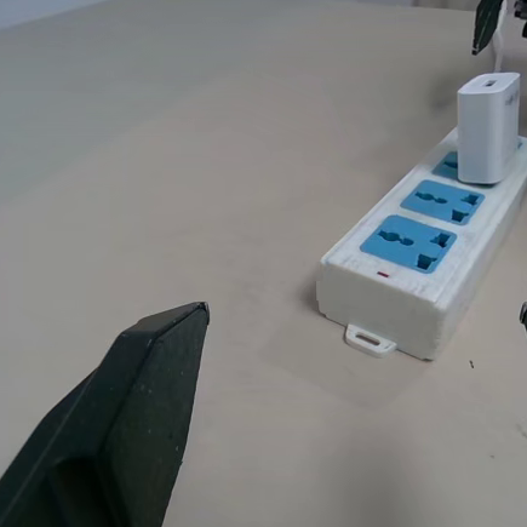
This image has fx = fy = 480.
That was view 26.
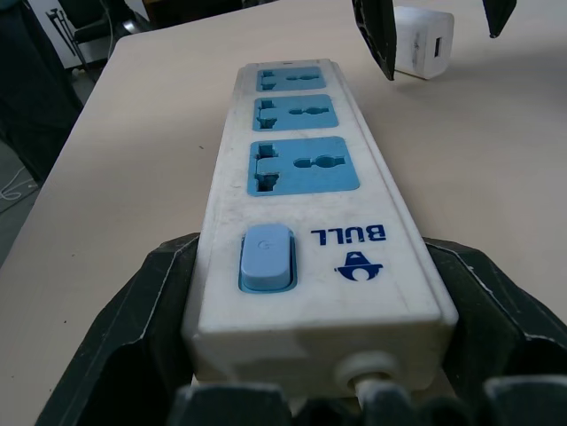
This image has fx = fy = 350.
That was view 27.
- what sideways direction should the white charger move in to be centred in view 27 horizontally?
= left
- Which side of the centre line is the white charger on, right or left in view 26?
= right
